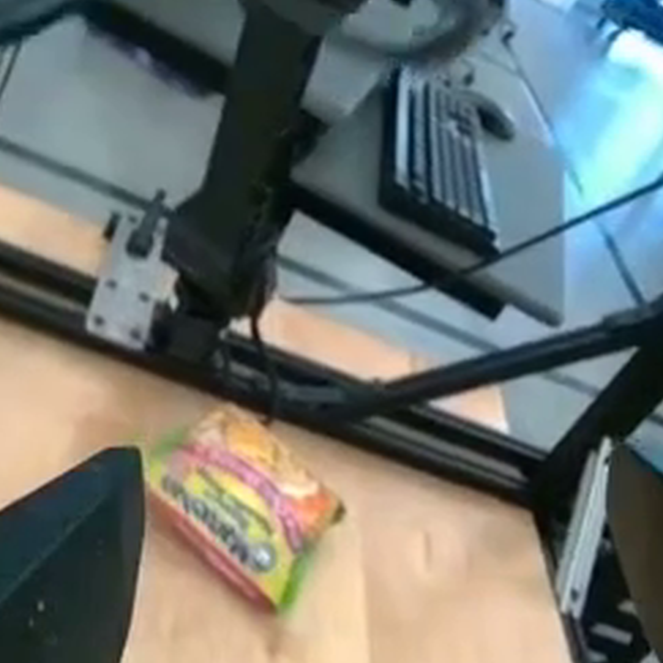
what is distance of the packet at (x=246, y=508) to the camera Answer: Around 0.608 meters.
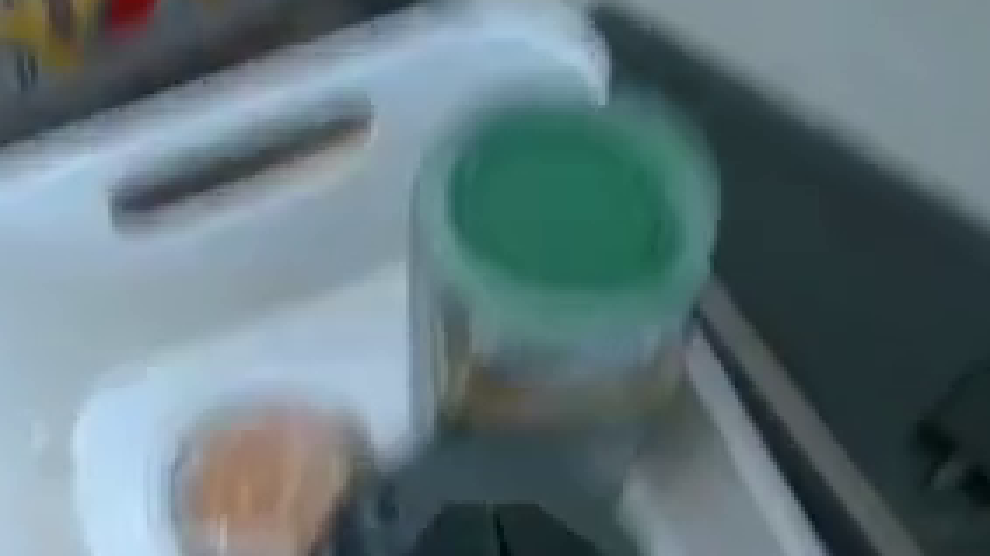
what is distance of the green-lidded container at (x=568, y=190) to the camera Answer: Around 0.169 meters.
